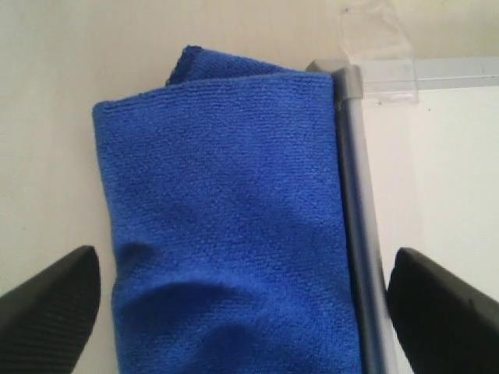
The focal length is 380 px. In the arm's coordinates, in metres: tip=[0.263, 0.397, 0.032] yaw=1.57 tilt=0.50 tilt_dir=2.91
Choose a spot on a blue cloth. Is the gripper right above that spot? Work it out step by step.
Blue cloth: pixel (219, 159)
Where the gripper would land: (246, 273)
Gap right in the picture ≈ -0.010 m
Gap up in the picture ≈ 0.035 m
Picture right, in the arm's axes = (cos(yaw), sin(yaw)) = (cos(1.57), sin(1.57)) = (0.001, 1.000)
Picture up, in the arm's axes = (-sin(yaw), cos(yaw)) = (-1.000, 0.001)
Move = gap right × picture right + gap up × picture up = -0.010 × (0.001, 1.000) + 0.035 × (-1.000, 0.001) = (-0.035, -0.010) m
Goal = tip + move = (0.263, 0.397) + (-0.035, -0.010) = (0.228, 0.387) m
Length of the move = √((-0.035)² + (-0.010)²) = 0.036 m
Lined up (within 0.02 m)? 0.036 ≥ 0.02, so no
